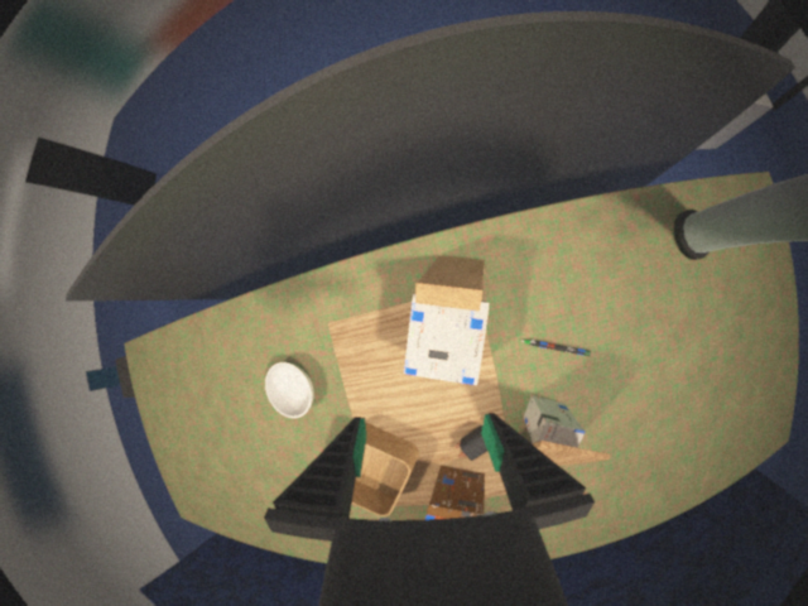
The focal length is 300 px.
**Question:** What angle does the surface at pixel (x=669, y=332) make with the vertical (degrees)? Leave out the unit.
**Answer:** 90

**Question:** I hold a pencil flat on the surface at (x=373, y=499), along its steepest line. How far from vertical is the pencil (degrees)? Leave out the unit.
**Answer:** 0

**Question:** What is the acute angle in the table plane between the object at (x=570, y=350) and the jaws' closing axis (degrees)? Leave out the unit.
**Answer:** 11

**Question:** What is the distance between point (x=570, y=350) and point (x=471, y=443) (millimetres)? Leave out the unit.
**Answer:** 210

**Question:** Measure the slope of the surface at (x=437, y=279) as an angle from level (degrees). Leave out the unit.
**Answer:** 70

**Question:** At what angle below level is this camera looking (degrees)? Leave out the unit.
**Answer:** 76

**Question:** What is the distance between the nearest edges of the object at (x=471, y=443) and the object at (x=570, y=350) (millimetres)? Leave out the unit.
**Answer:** 150

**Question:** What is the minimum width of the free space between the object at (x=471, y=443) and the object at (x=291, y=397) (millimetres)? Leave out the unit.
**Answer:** 259

